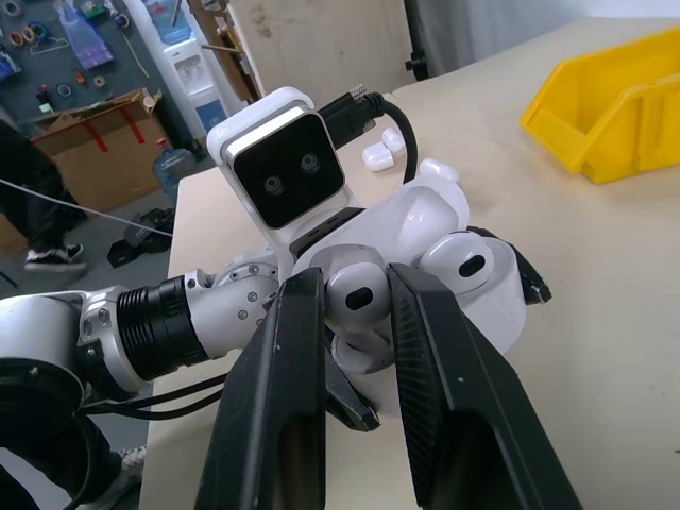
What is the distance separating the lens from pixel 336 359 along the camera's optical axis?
4.85 inches

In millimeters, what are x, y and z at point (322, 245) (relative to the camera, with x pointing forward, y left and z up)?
(121, 3, 3)

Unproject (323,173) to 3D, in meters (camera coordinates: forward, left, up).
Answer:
(0.187, 0.005, 0.036)

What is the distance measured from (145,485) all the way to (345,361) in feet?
0.69

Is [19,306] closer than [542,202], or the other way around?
[19,306]

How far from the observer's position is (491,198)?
0.40 m

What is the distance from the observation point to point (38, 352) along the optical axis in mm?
226

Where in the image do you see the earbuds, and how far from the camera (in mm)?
(355, 302), 100 mm

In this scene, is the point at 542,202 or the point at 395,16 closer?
the point at 542,202

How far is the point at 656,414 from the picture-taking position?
20.2 centimetres

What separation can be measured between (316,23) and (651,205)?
3.044ft

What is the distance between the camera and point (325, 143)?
181mm

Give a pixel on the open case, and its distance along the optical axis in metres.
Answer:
[483, 302], 0.127 metres

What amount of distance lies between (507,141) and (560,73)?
0.09 meters

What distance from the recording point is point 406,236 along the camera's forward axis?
0.12m

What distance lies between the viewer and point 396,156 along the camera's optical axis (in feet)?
1.71

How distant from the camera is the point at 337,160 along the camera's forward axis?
0.617ft

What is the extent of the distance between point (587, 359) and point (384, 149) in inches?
13.95

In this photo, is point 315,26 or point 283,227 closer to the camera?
point 283,227
